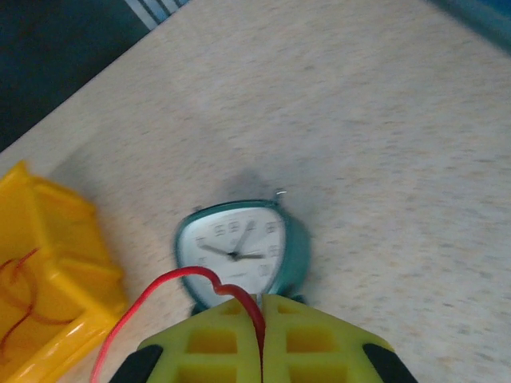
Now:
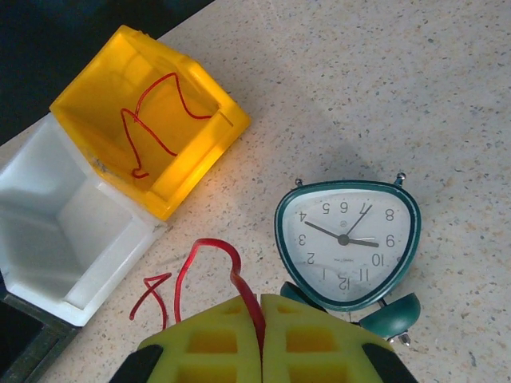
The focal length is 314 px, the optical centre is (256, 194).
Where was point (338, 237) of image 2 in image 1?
[231, 254]
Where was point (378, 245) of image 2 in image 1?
[263, 256]
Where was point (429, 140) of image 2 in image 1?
[315, 155]
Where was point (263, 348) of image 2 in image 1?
on the gripper
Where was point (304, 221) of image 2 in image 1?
[201, 245]
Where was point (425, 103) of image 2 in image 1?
[310, 122]
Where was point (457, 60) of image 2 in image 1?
[331, 82]
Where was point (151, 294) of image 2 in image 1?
hidden
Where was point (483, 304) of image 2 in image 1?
[368, 295]
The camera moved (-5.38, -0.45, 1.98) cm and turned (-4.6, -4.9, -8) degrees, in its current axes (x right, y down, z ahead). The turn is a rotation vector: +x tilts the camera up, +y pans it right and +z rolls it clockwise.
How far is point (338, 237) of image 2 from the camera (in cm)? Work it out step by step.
Match in image 1: (231, 254)
Lens distortion: small
Without the rotation = (231, 254) rotated by (4.6, 4.9, 8) degrees = (252, 226)
Disparity in x = 252 - 338 = -86 px
Pixels from centre = 252 - 256 = -4 px
Depth = (focal length * move right - pixels from centre * move ahead) / disparity = (314 * (-5.38) - (-4) * 1.98) / (-86) = (-1689.32 - (-7.92)) / (-86) = -1681.4 / (-86) = 19.6 cm
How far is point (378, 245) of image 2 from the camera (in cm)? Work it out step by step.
Match in image 1: (263, 256)
Lens distortion: small
Without the rotation = (263, 256) rotated by (4.6, 4.9, 8) degrees = (283, 233)
Disparity in x = 283 - 378 = -95 px
Pixels from centre = 283 - 256 = 27 px
Depth = (focal length * move right - pixels from centre * move ahead) / disparity = (314 * (-5.38) - 27 * 1.98) / (-95) = (-1689.32 - 53.46) / (-95) = -1742.78 / (-95) = 18.3 cm
